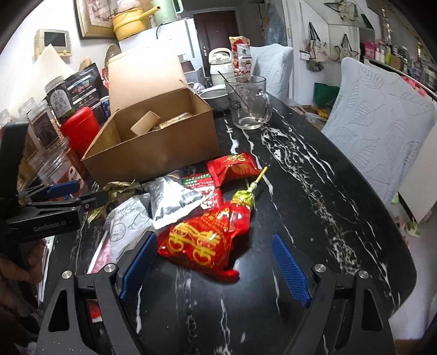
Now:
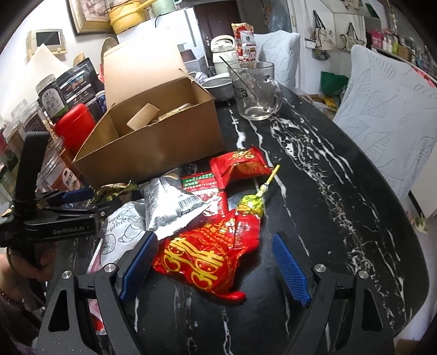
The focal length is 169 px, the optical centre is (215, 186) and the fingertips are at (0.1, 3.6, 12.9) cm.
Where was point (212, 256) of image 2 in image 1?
[210, 236]
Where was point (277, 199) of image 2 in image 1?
[265, 195]
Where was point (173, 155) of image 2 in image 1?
[174, 158]
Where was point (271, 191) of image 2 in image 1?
[260, 189]
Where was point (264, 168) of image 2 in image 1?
[254, 169]
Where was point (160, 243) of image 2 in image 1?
[165, 229]
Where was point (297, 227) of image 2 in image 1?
[282, 218]
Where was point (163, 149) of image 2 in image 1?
[165, 153]
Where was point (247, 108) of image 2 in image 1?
[241, 118]
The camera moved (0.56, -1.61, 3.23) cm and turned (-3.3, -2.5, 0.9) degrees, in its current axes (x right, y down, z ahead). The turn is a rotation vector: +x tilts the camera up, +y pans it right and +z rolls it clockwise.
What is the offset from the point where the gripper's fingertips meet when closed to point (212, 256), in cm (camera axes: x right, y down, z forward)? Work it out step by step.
Match in image 1: (210, 236)
Lens distortion: too large to triangulate
Estimated depth ≈ 11.8 cm
Right of the camera ≈ -0.2 cm
Down from the camera ≈ 5.3 cm
From the fingertips = (right, down, depth) − fingertips = (-0.2, 5.3, 11.8) − (0.1, 3.6, 12.9) = (-0.3, 1.7, -1.1) cm
If I closed now, would that point be between the fingertips? maybe
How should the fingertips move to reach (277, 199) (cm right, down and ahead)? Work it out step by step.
Match in image 1: (265, 195)
Lens distortion: small
Corrected for the turn = (265, 195) rotated by (3.3, 2.5, -0.9) degrees = (273, 184)
Shift in y = 184 − 199 = -15 px
Pixels from centre = 184 − 186 = -2 px
Depth = (focal length × move down − pixels from centre × move ahead) / shift = (169 × (-1.61) − (-2) × 3.23) / (-15) = (-272.09 − (-6.46)) / (-15) = -265.63 / (-15) = 17.7 cm
Right of the camera ≈ 6.8 cm
Down from the camera ≈ 1.4 cm
From the fingertips = (right, down, depth) − fingertips = (6.8, 1.4, 17.7) − (0.1, 3.6, 12.9) = (6.7, -2.2, 4.8) cm
If I closed now, would that point be between the fingertips? no
